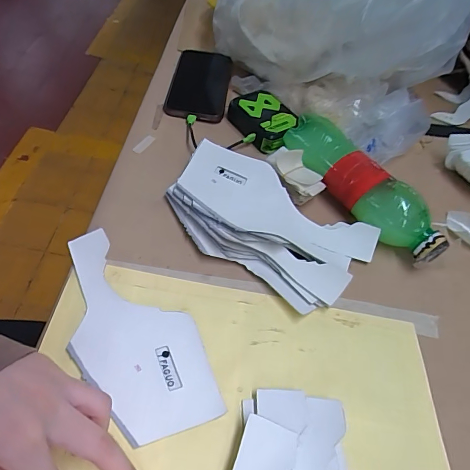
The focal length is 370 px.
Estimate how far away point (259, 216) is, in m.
0.358
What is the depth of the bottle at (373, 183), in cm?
41.1
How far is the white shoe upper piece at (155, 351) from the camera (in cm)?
31.2
